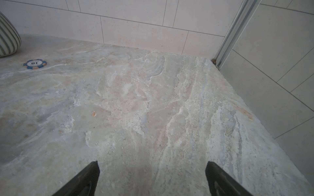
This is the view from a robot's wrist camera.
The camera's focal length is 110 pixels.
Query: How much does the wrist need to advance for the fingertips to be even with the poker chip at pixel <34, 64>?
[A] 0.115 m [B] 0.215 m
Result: [B] 0.215 m
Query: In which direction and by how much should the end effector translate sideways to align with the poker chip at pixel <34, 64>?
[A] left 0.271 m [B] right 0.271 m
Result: [A] left 0.271 m
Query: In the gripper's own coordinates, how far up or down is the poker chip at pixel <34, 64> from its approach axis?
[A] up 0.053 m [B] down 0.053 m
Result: [A] up 0.053 m
